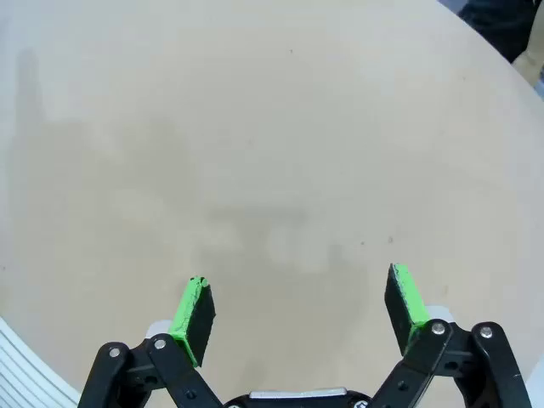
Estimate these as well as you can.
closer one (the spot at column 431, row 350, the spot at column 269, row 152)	the spot at column 431, row 350
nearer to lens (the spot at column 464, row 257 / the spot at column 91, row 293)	the spot at column 91, row 293
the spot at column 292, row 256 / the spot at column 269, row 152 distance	95 millimeters
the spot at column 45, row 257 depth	227 millimeters
